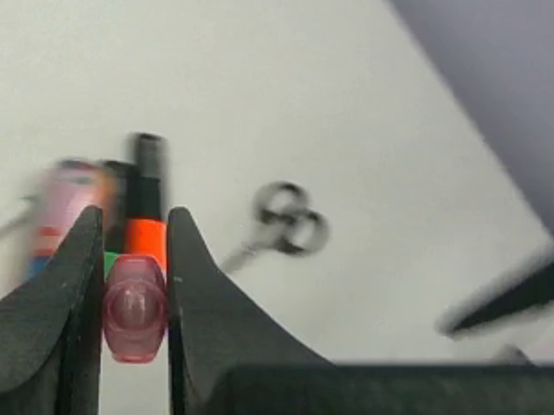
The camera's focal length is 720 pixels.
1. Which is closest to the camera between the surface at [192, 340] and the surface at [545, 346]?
surface at [192, 340]
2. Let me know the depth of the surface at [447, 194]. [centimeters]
69.0
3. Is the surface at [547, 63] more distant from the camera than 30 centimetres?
Yes.
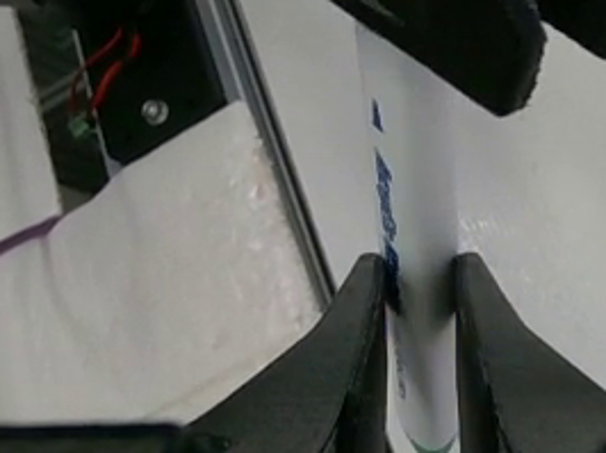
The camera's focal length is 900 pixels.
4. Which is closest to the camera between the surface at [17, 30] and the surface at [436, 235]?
surface at [436, 235]
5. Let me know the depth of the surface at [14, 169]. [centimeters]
52.7
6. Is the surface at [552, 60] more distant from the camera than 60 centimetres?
No.
